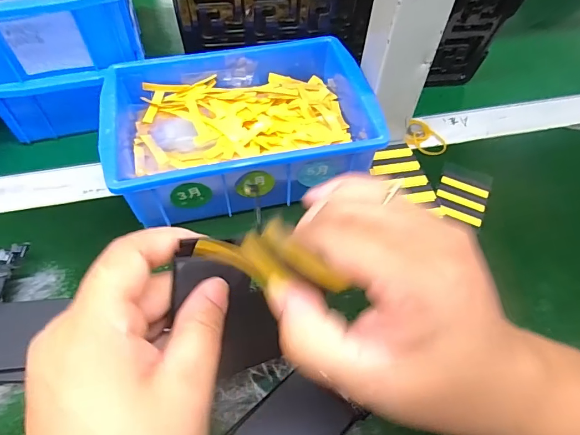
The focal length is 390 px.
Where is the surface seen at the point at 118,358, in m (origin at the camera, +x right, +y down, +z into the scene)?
(-0.057, 0.047, 0.130)

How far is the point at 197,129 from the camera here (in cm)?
30.7

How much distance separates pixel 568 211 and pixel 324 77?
24.3 centimetres

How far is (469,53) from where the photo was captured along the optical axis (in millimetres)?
395

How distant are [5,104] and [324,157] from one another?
266mm

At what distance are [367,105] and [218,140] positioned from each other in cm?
11.7

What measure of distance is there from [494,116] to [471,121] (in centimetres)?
3.1

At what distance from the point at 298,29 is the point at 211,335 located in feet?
0.92

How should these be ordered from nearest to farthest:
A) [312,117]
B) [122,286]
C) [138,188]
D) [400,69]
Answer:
[122,286] < [138,188] < [400,69] < [312,117]

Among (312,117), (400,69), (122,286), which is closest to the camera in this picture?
(122,286)

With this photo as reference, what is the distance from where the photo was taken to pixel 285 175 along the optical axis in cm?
28.7

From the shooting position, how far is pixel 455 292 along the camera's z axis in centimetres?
12.4

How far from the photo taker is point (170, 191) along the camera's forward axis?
27.2 centimetres

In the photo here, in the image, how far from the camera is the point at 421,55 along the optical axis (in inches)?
11.26

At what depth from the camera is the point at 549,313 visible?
10.47 inches

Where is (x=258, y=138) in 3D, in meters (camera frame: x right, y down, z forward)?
(-0.025, -0.062, 0.309)

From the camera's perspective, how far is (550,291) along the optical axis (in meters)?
0.28

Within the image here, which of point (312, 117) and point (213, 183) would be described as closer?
point (213, 183)

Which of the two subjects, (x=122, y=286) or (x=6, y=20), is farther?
(x=6, y=20)

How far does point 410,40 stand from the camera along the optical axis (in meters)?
0.27

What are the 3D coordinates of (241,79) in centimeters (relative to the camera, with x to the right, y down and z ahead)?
(-4.4, -12.4, 35.3)

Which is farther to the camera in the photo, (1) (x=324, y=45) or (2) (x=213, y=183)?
(1) (x=324, y=45)

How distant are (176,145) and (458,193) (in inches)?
9.35
